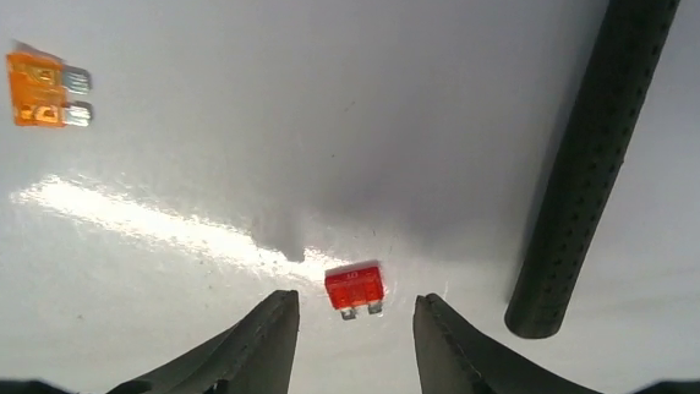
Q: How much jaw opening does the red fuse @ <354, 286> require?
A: For the red fuse @ <354, 286>, the width is 1.9cm.
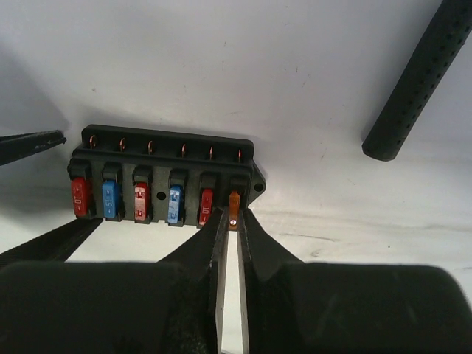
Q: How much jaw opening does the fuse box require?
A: For the fuse box, the width is 5.2cm.
